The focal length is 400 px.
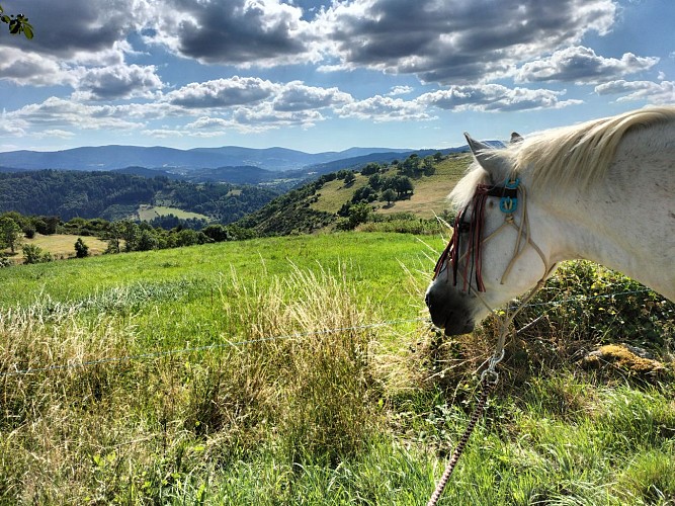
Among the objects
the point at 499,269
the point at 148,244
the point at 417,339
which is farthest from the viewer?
the point at 148,244

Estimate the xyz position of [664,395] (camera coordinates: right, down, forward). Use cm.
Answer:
(286, 124, 351)

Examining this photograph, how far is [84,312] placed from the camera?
31.3 feet

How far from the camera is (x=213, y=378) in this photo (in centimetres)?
396

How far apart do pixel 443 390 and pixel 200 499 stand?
99.9 inches

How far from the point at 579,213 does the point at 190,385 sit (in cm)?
364

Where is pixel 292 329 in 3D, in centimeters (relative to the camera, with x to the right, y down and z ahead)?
(-48, 83, 436)

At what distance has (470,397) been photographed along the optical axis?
3.77 m

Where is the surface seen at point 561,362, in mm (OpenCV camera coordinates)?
(2388, 1172, 4285)

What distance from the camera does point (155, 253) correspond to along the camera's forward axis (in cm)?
2981

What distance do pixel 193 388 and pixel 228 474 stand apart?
1166 mm

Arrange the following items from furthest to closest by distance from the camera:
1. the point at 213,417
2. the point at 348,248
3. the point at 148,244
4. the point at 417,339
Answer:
the point at 148,244
the point at 348,248
the point at 417,339
the point at 213,417

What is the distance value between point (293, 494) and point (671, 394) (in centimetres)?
329

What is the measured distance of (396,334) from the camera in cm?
490

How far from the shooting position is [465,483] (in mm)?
2496

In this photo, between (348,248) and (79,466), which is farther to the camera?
(348,248)

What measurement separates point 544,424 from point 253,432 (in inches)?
93.9

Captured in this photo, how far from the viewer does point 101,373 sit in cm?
411

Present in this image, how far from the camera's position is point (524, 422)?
3.32m

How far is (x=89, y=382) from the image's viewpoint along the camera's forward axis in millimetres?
3979

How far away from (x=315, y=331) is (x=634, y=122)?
312 cm

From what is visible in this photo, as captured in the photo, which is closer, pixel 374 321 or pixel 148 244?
pixel 374 321

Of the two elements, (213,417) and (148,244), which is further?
(148,244)
